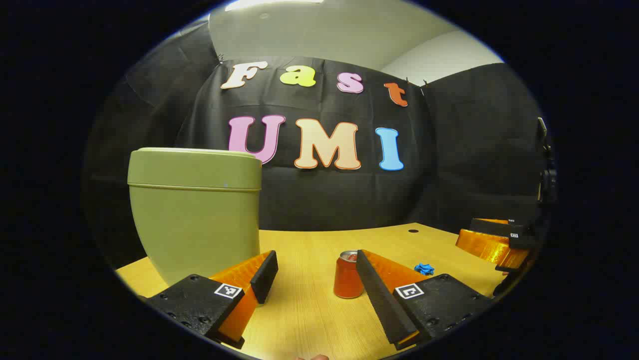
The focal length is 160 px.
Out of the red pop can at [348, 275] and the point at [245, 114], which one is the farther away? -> the point at [245, 114]
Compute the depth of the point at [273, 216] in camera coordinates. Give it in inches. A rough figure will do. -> 28 inches
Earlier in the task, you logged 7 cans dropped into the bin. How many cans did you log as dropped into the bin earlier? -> I logged 7 cans dropped into the bin.
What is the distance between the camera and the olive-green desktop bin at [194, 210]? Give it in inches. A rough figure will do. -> 5 inches
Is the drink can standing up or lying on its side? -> The can is standing upright.
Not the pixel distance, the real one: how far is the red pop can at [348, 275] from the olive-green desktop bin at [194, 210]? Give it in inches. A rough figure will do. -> 10 inches
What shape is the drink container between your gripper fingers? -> It is a cylinder.
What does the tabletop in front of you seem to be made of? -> Light-coloured wood
